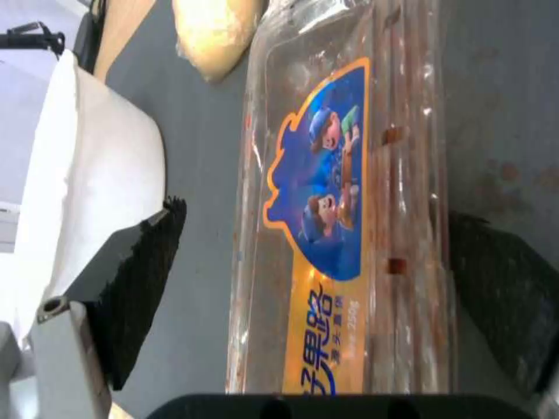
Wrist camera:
- foreground pick, the spot at 181,215 vs the spot at 368,364: spot at 368,364
- the spot at 413,105 depth (from camera) (inches): 3.9
- lens-to-spot at 305,355 distance (inches): 4.4
- the spot at 413,105 to the spot at 368,364 straight line (inches): 2.7
- the spot at 475,29 observed depth (inches): 4.8
- the spot at 363,90 z-depth (inches): 4.4
- the spot at 225,235 distance to camera (inches): 8.6
- Distance (the spot at 225,235, the spot at 181,215) (inches): 3.8
